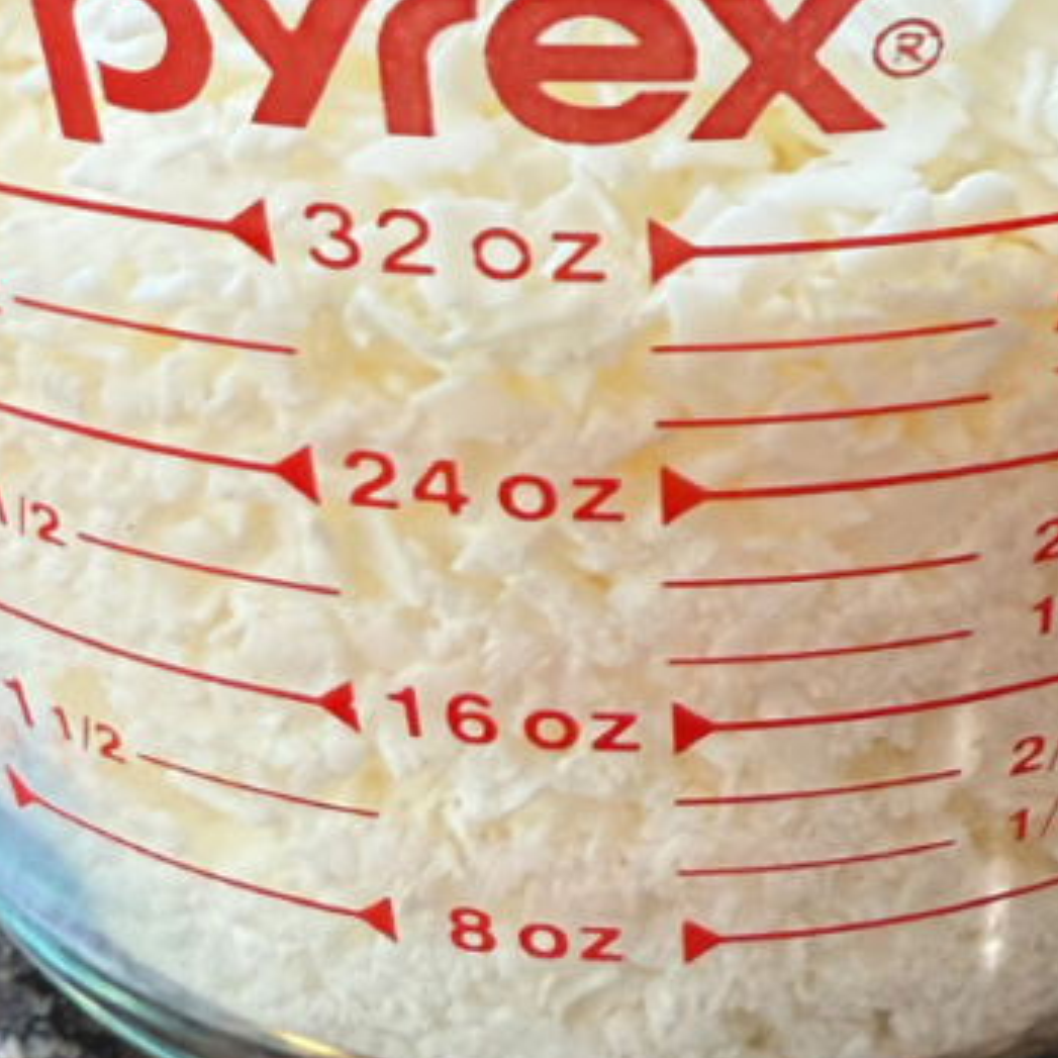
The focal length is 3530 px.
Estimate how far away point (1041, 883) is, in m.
0.22
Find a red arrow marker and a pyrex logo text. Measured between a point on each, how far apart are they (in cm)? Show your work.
Red arrow marker: at (944, 234), depth ≈ 19.7 cm
Pyrex logo text: at (422, 22), depth ≈ 19.0 cm
Offset across the image ≈ 3.1 cm
Depth offset = 19.7 - 19.0 = 0.7 cm
Straight-line distance = √(offset across the image² + depth offset²) = √(3.1² + 0.7²) = 3.2 cm
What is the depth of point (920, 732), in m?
0.21
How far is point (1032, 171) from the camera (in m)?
0.20
